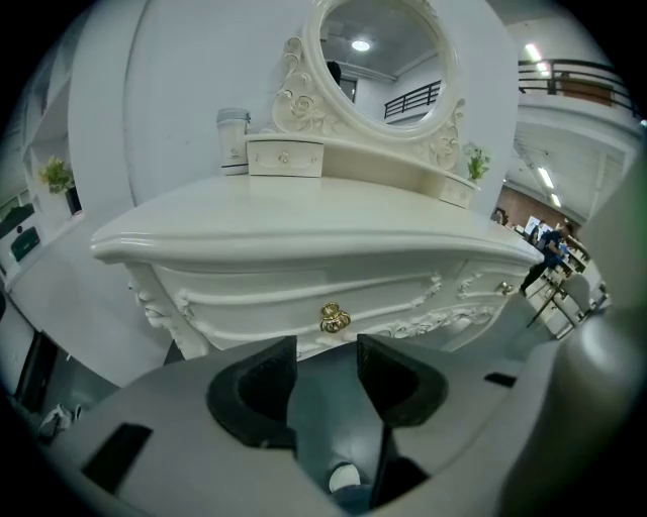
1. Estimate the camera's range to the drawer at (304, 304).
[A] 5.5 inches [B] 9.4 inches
A
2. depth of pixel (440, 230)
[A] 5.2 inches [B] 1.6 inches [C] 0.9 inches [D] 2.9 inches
A
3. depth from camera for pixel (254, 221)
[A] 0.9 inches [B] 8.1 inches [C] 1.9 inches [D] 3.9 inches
D
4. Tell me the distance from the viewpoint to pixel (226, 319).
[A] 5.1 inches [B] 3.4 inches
A
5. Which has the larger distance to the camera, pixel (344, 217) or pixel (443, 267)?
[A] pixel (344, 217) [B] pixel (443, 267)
B
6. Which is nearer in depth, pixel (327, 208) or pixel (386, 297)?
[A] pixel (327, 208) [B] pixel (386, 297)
A
